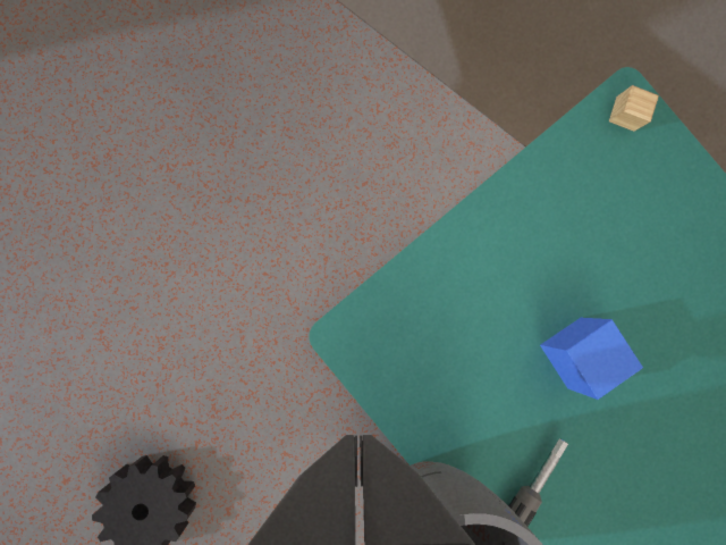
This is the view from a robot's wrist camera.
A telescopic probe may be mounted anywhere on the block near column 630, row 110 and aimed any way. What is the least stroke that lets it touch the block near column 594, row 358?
13.1 cm.
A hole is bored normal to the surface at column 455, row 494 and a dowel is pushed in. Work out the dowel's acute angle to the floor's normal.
89 deg.
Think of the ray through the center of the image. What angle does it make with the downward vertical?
5 deg.
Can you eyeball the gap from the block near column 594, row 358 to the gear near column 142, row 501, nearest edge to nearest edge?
23.0 cm.
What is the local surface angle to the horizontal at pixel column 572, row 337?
90 deg.
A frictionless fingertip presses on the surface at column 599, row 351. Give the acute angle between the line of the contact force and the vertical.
0 deg.
